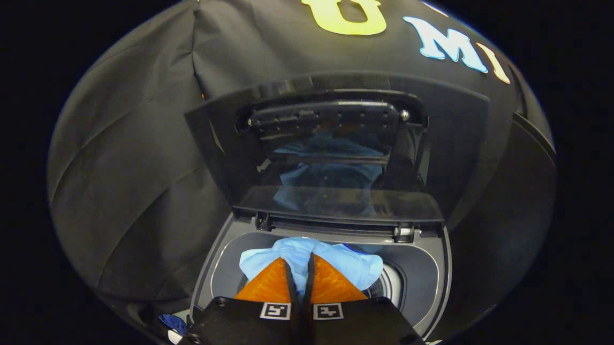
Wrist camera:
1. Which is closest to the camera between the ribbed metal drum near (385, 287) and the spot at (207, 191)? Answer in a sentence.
Weighing the ribbed metal drum near (385, 287) against the spot at (207, 191) for camera distance, the nearer is the ribbed metal drum near (385, 287).
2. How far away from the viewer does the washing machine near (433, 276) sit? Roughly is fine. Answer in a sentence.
Seen from the camera, the washing machine near (433, 276) lies at a depth of 153 millimeters.
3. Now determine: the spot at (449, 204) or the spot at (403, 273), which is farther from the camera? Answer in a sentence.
From the camera's viewpoint, the farther of the spot at (449, 204) and the spot at (403, 273) is the spot at (403, 273).
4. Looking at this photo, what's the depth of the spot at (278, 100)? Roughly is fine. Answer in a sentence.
The camera's distance to the spot at (278, 100) comes out to 168 millimeters.
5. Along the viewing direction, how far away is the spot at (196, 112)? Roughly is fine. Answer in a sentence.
The camera's distance to the spot at (196, 112) comes out to 181 millimeters.
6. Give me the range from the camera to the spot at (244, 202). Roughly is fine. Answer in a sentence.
Seen from the camera, the spot at (244, 202) lies at a depth of 279 millimeters.
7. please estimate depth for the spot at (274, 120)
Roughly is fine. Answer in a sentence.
The spot at (274, 120) has a depth from the camera of 183 millimeters.
